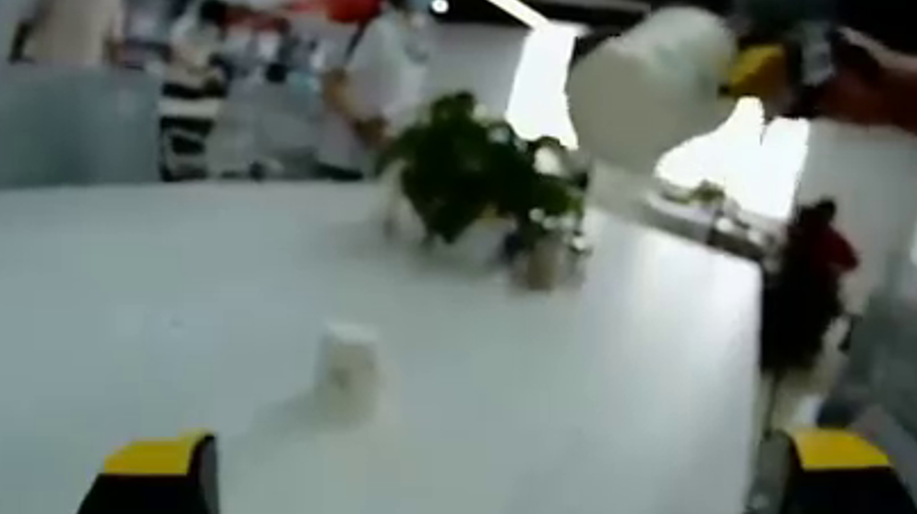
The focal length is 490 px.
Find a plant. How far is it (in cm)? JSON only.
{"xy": [465, 167], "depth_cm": 78.0}
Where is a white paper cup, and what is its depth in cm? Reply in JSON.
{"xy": [349, 365], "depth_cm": 38.6}
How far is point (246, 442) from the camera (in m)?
0.330
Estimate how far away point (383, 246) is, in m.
0.914
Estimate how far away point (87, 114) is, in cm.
76.5
